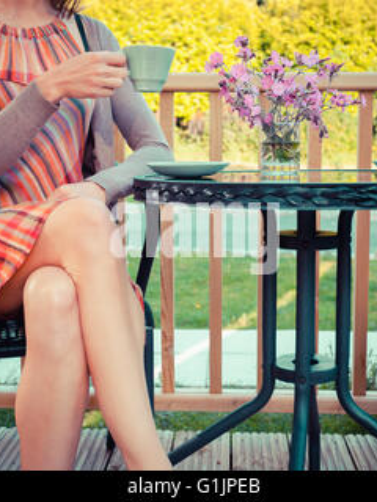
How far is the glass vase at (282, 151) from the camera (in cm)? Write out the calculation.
Edges: (280, 122), (280, 181)
Physical size ≈ 14.4 cm
Size in pixels = 181 − 122 = 59 px
Focal length ≈ 650 px
Distance = focal length × physical size ÷ size in pixels = 650 × 14.4 ÷ 59 = 158.6 cm
